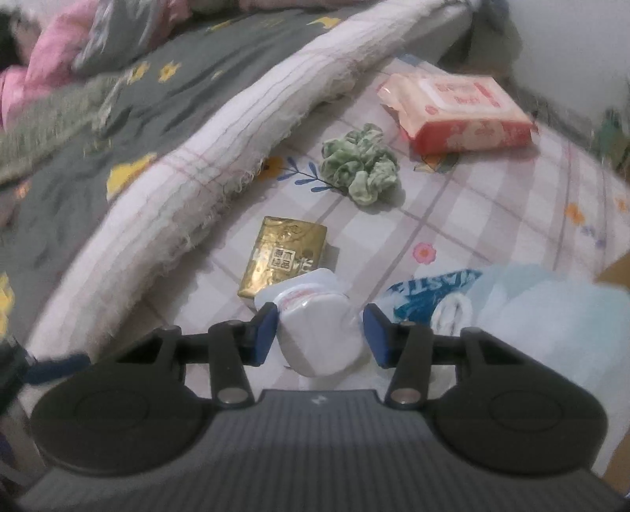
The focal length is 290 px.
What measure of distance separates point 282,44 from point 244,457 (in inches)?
19.34

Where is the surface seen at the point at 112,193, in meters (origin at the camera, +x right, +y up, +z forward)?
(-0.200, 0.047, 0.228)

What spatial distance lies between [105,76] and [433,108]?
67.3 cm

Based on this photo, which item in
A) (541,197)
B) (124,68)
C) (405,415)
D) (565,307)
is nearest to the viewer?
(405,415)

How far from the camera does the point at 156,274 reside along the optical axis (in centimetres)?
21.8

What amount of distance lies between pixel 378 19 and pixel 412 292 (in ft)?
1.788

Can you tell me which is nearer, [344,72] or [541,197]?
[541,197]

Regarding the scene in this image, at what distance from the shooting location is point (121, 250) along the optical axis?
19.9cm

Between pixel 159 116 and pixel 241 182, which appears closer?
pixel 241 182

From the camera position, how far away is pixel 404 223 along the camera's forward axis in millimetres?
273

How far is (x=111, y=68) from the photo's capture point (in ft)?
1.768

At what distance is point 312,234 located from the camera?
0.787ft

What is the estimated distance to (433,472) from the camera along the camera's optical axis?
36 mm

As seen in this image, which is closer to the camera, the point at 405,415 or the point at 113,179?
the point at 405,415

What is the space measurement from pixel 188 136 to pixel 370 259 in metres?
0.222

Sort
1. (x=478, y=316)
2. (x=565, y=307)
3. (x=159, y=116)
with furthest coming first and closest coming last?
1. (x=159, y=116)
2. (x=478, y=316)
3. (x=565, y=307)

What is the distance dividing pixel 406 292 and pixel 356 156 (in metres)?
0.134

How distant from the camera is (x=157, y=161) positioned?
253mm

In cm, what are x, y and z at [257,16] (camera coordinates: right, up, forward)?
(-16.3, 58.2, 57.8)

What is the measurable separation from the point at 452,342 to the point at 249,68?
401 mm

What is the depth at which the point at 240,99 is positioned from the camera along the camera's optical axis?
29.3 cm

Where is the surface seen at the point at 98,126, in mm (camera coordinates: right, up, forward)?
(-353, 184, 339)

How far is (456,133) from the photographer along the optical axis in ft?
0.938
